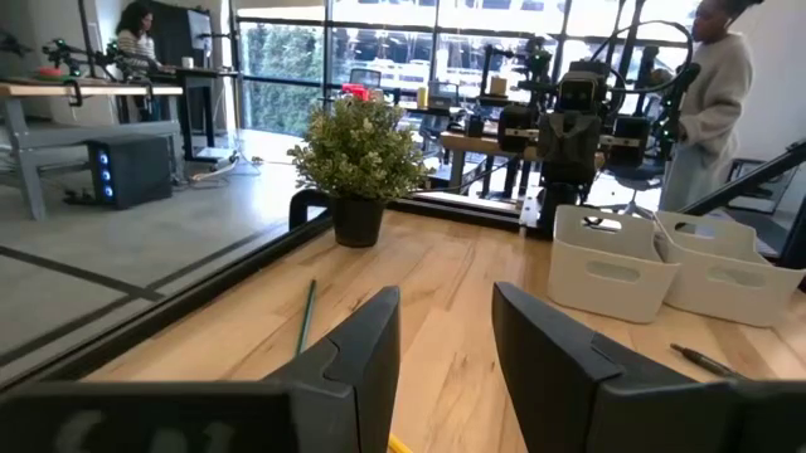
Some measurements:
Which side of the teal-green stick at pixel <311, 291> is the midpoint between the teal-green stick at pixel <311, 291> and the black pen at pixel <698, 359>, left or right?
right

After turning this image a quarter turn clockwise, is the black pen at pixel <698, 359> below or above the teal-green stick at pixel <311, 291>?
below

